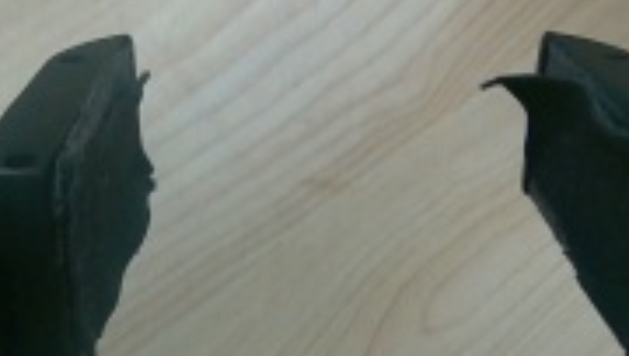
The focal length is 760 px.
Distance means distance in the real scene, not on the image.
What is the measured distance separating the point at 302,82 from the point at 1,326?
0.17m

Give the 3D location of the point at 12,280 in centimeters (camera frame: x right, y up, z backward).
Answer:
(-3.2, -1.1, -8.0)

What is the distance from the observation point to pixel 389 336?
0.22 metres

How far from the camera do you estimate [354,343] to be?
22.0 cm

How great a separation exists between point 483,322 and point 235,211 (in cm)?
7.9

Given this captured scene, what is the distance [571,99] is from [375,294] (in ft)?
0.44

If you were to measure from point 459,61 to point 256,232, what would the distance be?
8.5cm

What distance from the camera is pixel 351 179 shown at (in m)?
0.23

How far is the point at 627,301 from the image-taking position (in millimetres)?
89

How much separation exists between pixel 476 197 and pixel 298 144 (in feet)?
0.18

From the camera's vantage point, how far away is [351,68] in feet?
0.80

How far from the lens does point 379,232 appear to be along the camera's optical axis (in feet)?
0.75

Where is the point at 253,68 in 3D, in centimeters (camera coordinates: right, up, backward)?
(-2.0, 3.5, -24.1)

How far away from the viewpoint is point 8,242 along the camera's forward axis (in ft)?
0.26

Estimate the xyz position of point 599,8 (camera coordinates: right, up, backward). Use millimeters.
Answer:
(94, 57, -251)

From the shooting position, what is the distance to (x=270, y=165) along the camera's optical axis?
0.23 metres

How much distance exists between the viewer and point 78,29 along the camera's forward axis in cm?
24.2

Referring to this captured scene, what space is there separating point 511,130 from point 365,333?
3.06 inches
